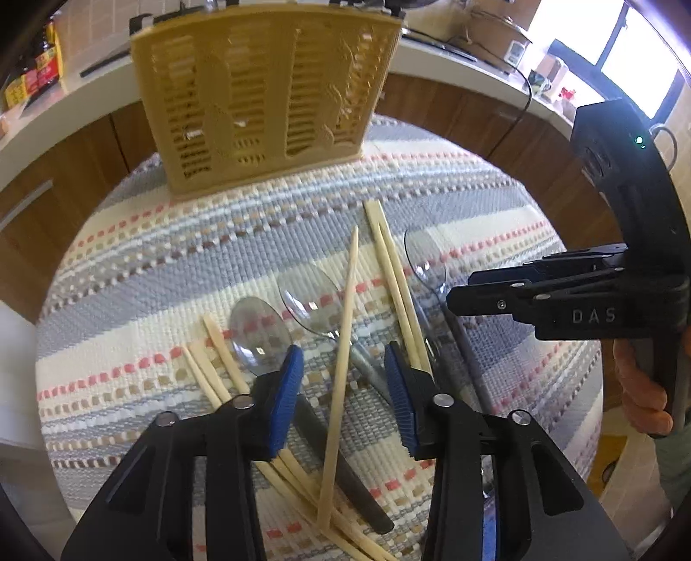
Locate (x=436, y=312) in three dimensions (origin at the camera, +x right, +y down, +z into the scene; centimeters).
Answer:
(6.4, 1.8, 18.0)

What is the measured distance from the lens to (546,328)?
3.55 inches

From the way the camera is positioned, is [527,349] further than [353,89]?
Yes

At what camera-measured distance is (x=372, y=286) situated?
18.0 cm

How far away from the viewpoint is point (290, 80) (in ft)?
0.438

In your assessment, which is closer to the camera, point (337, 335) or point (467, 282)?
point (337, 335)

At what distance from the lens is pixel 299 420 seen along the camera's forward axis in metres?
0.132

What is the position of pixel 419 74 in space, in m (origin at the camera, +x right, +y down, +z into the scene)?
(0.113, -0.326, 0.298)

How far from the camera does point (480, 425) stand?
0.222ft

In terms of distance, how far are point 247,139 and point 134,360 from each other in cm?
17.2

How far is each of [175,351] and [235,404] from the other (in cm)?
8.7

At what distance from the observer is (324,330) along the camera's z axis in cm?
15.9

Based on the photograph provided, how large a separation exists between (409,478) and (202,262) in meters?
0.193

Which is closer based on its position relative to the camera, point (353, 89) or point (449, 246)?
point (353, 89)

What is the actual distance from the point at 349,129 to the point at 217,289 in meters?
0.169

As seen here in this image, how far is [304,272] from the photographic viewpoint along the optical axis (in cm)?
17.4

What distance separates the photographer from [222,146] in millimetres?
160
